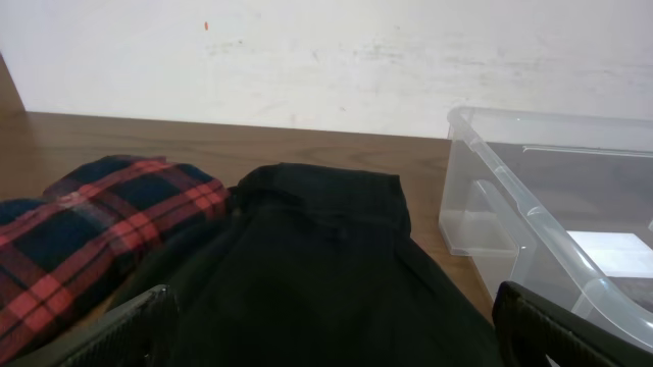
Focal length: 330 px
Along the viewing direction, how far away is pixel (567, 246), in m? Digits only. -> 0.18
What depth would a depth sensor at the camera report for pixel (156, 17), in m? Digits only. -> 0.52
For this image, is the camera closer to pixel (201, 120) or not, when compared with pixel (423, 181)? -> No.
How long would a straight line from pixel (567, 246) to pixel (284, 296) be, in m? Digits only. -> 0.19
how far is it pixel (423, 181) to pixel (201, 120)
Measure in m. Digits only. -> 0.41
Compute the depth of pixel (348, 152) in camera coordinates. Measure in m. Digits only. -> 0.55
